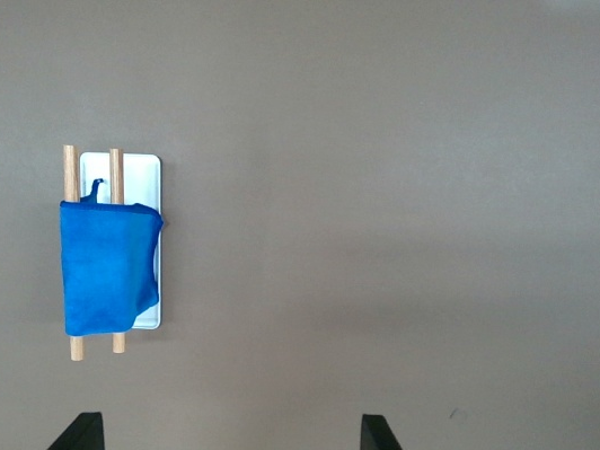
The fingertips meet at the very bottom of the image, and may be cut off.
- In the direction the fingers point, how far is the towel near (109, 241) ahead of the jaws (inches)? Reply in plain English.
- Measured along the approach axis, the fingertips are short of the towel near (109, 241) by 13.3 in.
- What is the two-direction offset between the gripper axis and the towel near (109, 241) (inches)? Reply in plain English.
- In the gripper frame, pointing the fingers straight at the towel near (109, 241) calls for a shift of 6.3 in to the left and 2.8 in up.
